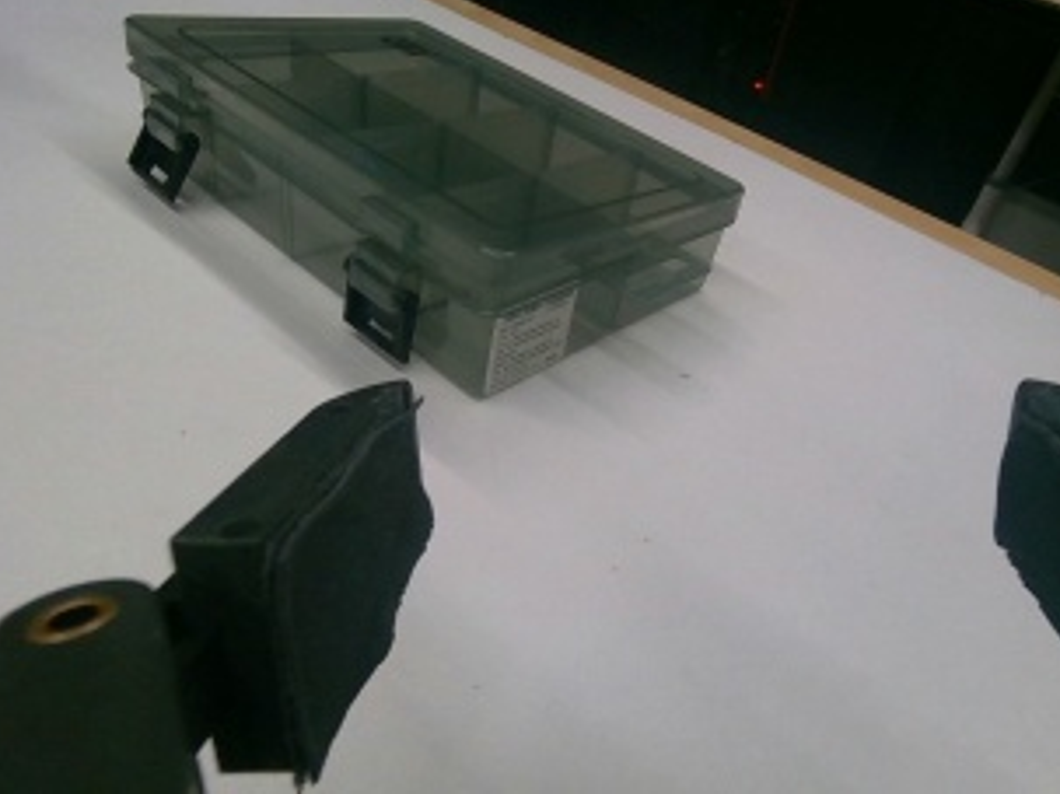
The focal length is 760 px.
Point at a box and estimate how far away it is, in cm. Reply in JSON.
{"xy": [481, 257], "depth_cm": 19.9}
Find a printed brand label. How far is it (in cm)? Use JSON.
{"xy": [533, 330], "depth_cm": 22.7}
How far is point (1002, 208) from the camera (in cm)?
158.9
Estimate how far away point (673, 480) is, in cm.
22.3
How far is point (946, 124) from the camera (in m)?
1.670
